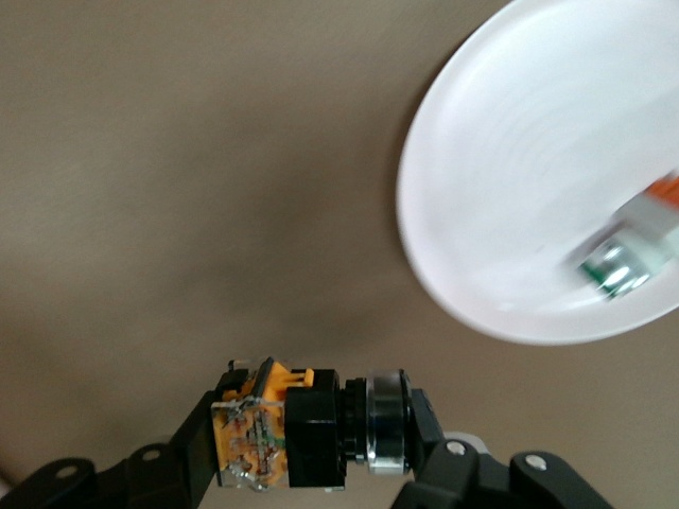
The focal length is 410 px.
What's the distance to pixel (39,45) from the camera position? 19.4 centimetres.
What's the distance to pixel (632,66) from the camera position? 19.0 centimetres.
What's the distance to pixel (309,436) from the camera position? 13.3 centimetres.
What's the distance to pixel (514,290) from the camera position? 24.2 centimetres.
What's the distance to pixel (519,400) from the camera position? 28.3 centimetres.
